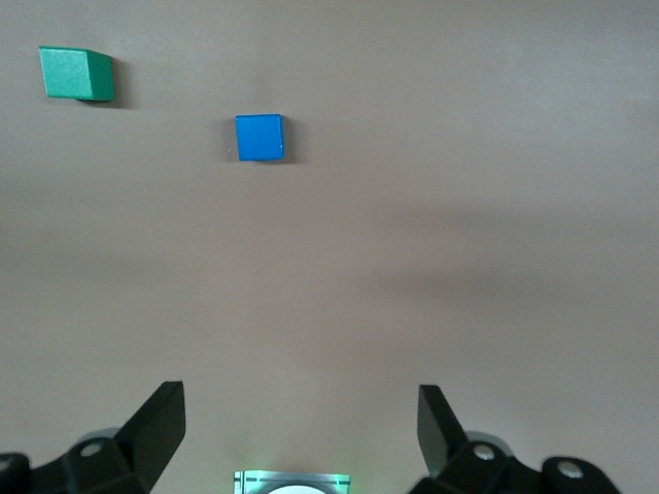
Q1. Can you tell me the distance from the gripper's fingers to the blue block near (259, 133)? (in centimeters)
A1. 34.4 cm

